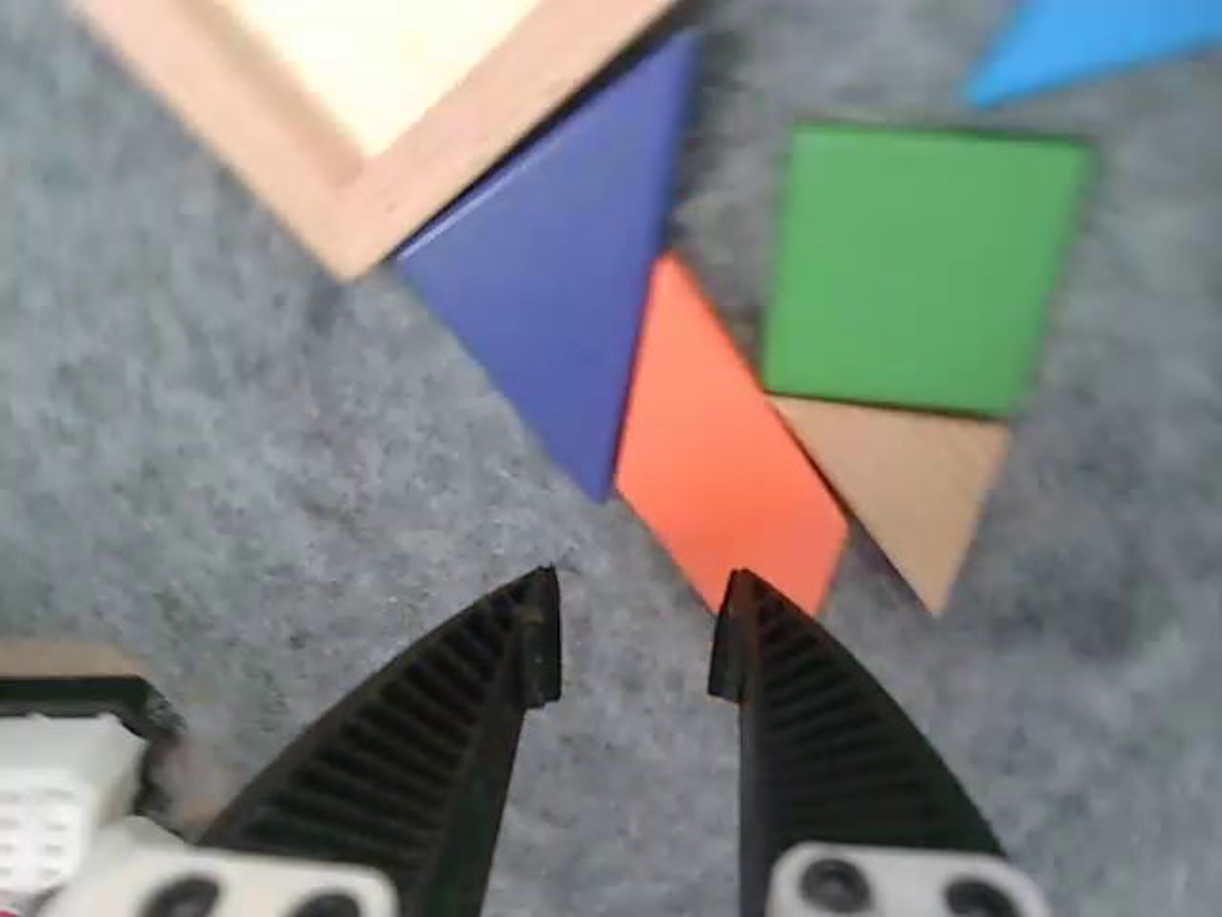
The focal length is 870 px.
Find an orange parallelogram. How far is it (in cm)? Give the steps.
Position in the image: (726, 461)
Edges: (631, 505), (776, 412)
Size in the image = sqrt((776 - 631)^2 + (505 - 412)^2) = 172 px
Real size: about 2.7 cm
Distance = focal length * real size / size in the image = 870 * 2.7 / 172 = 13.7 cm
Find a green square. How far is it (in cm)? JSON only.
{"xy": [927, 266], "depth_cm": 11.6}
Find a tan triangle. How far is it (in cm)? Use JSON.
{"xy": [915, 488], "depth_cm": 13.2}
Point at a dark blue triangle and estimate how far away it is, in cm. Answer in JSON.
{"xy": [564, 287], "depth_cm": 11.8}
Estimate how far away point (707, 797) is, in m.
0.176
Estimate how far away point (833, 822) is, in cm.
8.1
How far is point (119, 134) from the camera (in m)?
0.120
